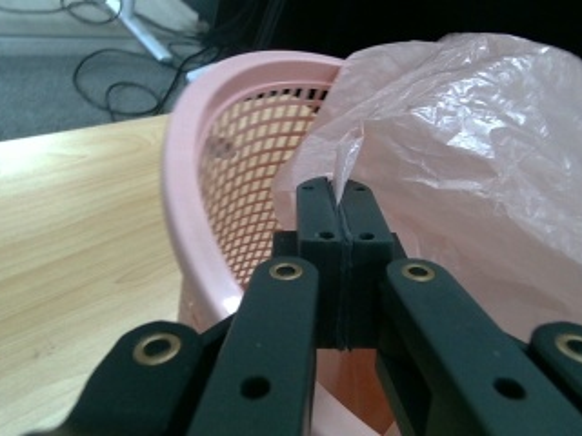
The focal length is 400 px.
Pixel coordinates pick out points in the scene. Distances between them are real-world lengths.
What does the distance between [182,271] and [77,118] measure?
146.9 cm

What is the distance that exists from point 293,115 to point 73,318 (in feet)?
0.835

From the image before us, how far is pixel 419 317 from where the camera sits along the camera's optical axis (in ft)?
0.208

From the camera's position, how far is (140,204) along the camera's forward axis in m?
0.446

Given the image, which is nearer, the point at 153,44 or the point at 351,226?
the point at 351,226

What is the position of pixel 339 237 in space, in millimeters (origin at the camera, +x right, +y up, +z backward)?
(11, -4, -87)

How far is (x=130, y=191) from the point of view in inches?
17.83

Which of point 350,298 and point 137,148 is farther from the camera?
point 137,148

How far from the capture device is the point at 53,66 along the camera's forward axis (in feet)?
4.874

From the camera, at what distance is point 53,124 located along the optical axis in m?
1.304

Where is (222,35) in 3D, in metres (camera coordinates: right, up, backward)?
(-0.307, 0.826, -1.786)

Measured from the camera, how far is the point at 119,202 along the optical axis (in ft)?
1.433

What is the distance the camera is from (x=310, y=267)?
7.7 centimetres

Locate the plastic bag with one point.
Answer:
[519,144]

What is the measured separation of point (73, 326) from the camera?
335mm

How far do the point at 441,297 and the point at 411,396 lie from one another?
18 mm

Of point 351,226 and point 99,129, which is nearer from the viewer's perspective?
point 351,226

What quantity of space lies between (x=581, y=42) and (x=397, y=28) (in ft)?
1.865
